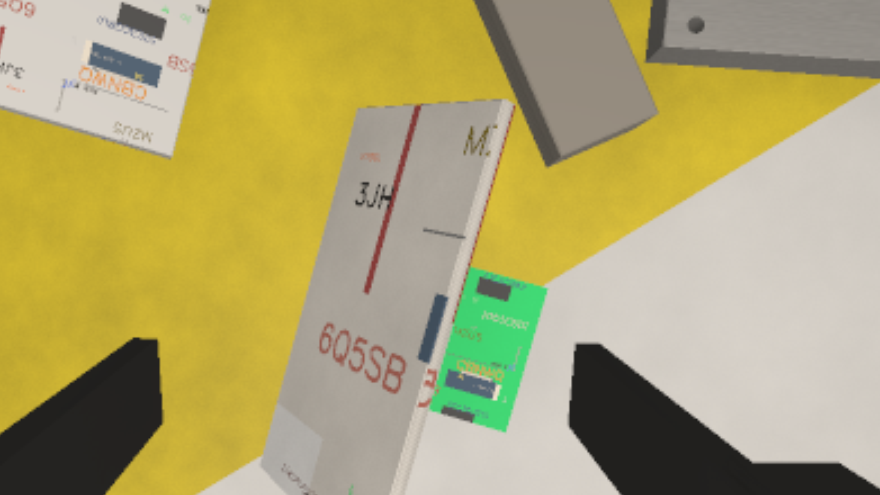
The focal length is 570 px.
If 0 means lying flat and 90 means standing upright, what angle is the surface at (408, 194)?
48 deg
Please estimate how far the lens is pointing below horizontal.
87 deg
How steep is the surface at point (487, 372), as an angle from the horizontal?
0 deg
